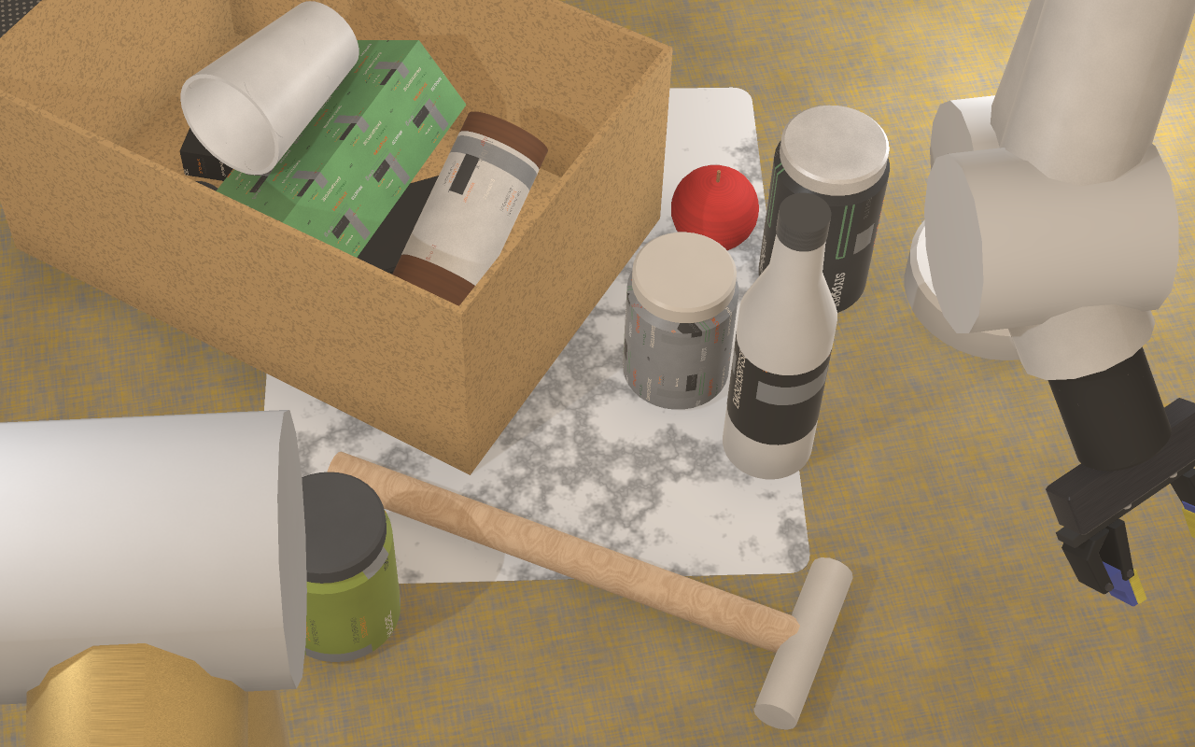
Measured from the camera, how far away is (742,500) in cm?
126.6

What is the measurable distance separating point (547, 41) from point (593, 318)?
193 mm

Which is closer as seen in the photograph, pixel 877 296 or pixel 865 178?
pixel 865 178

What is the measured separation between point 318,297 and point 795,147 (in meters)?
0.323

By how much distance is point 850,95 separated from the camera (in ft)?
4.884

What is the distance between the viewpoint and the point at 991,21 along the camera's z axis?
1541mm

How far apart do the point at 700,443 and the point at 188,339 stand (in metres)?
0.360

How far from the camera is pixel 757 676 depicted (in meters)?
1.190

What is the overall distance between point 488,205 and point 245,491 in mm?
650

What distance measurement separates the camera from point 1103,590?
109.5cm

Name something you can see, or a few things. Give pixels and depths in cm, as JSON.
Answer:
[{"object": "cup", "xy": [274, 82], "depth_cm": 123.7}, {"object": "hammer", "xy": [639, 582], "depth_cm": 120.0}]

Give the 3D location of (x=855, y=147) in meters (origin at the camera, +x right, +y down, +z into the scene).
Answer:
(0.168, -0.147, 1.263)

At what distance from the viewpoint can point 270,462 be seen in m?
0.667

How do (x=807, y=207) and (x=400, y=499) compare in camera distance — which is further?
(x=400, y=499)

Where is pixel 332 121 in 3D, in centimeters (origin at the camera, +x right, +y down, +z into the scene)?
(-17.6, -16.7, 129.0)

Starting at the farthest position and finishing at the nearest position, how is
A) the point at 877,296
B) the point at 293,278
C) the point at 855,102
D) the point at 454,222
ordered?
the point at 855,102 > the point at 877,296 > the point at 454,222 > the point at 293,278

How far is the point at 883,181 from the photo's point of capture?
127.1 cm

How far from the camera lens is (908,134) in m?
1.465
